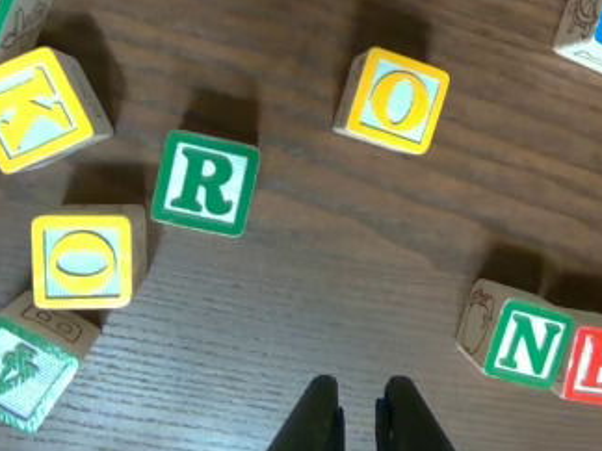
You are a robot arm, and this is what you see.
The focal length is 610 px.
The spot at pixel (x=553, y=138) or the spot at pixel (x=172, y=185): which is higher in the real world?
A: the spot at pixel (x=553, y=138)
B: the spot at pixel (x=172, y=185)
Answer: B: the spot at pixel (x=172, y=185)
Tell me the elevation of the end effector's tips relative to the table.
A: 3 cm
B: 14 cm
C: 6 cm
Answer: B: 14 cm
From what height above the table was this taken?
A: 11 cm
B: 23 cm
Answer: B: 23 cm
